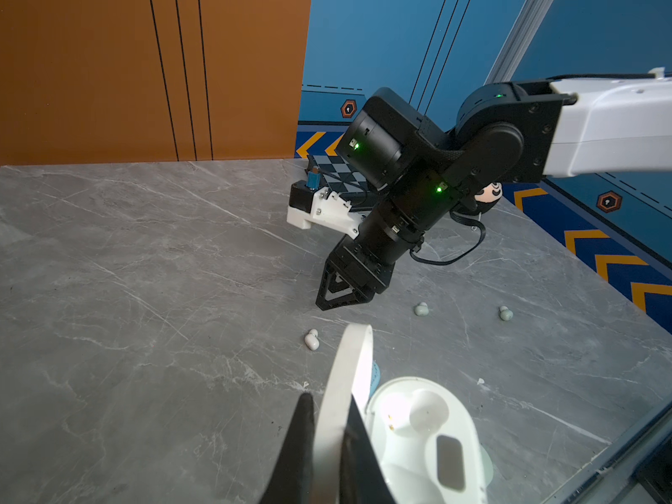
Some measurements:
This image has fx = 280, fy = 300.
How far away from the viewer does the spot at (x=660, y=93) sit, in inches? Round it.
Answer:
7 in
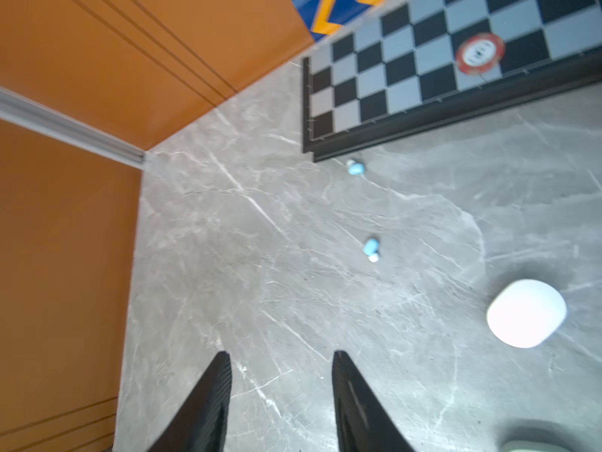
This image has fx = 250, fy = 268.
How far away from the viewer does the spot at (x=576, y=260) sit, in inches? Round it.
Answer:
10 in
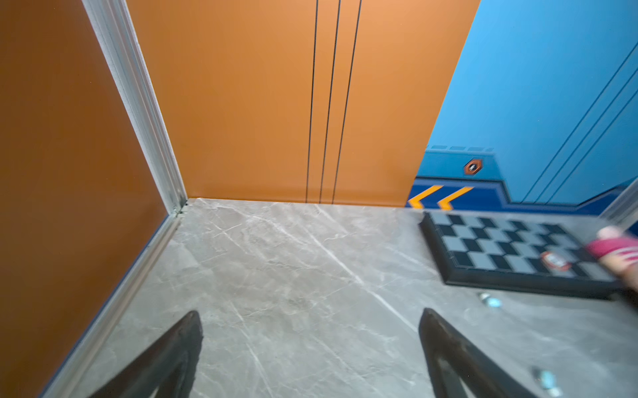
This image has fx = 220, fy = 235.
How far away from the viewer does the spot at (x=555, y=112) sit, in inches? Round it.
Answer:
19 in
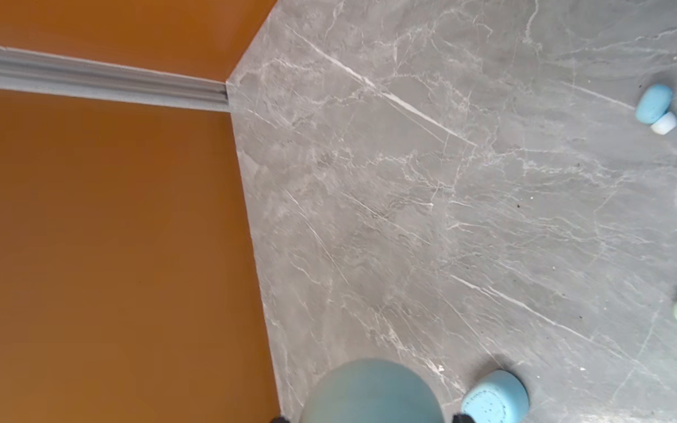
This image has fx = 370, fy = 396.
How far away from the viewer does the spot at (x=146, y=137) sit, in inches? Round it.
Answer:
29 in
